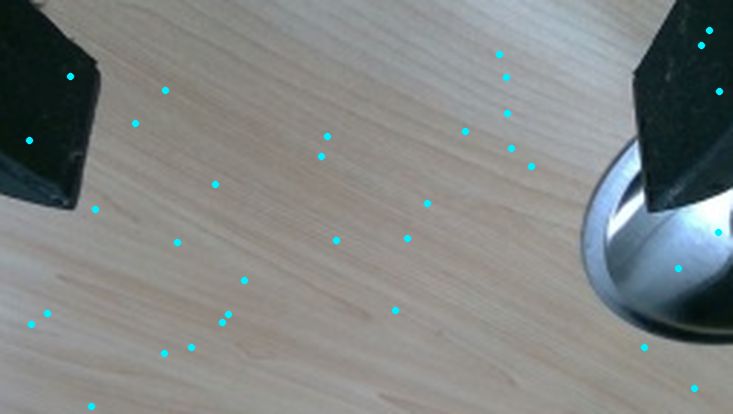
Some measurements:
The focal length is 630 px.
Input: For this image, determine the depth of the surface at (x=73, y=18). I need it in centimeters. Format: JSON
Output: {"estimate_cm": 23.7}
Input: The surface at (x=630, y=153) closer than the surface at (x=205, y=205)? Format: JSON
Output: {"estimate": true}
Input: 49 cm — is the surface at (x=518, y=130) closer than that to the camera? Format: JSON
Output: {"estimate": true}
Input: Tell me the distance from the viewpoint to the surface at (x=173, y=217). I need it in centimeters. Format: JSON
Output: {"estimate_cm": 28.8}
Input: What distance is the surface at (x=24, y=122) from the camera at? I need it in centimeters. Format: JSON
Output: {"estimate_cm": 8.6}
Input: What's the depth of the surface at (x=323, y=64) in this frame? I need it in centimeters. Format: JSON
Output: {"estimate_cm": 23.6}
